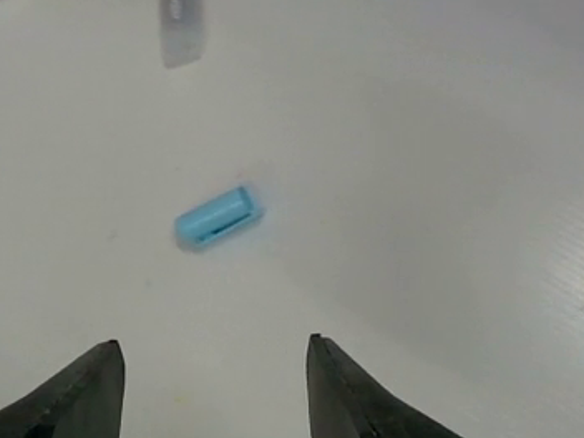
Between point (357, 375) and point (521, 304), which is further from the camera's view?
point (521, 304)

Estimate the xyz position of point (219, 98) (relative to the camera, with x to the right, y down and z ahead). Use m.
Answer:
(-0.041, -0.067, 0.369)

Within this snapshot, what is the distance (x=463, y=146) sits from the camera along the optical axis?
32.4 cm

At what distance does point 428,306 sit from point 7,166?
0.881 ft

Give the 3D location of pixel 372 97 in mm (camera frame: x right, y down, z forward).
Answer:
(40, -62, 344)

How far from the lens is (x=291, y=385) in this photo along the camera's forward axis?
0.314 meters

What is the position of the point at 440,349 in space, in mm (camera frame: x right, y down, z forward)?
(67, 59, 300)

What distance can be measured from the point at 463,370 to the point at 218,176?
0.524ft

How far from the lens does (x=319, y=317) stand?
1.047ft

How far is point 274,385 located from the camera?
316mm

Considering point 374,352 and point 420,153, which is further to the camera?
point 420,153

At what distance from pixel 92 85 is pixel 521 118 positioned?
24.5 cm

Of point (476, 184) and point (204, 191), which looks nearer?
point (476, 184)

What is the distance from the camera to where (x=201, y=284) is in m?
0.341

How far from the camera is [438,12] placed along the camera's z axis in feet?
1.139

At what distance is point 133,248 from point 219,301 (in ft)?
0.202

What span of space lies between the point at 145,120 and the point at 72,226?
75mm

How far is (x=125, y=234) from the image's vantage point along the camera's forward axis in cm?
36.2

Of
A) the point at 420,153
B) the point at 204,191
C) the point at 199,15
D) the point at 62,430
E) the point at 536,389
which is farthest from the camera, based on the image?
the point at 199,15

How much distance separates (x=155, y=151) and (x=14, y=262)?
0.358 ft

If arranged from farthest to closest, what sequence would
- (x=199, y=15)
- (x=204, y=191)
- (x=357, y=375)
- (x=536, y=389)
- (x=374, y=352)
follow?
(x=199, y=15), (x=204, y=191), (x=374, y=352), (x=536, y=389), (x=357, y=375)

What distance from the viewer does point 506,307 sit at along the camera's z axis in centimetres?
29.7

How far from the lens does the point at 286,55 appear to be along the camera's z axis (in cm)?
36.5
